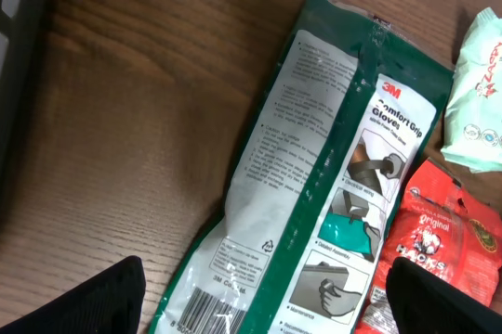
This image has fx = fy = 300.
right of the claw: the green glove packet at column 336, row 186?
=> Yep
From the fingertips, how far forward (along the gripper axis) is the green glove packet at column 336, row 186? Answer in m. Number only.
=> 0.108
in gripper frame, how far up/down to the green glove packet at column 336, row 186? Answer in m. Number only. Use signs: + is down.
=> 0.030
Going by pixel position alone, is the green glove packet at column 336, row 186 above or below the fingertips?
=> Above
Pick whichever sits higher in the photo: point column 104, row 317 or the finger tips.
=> The finger tips
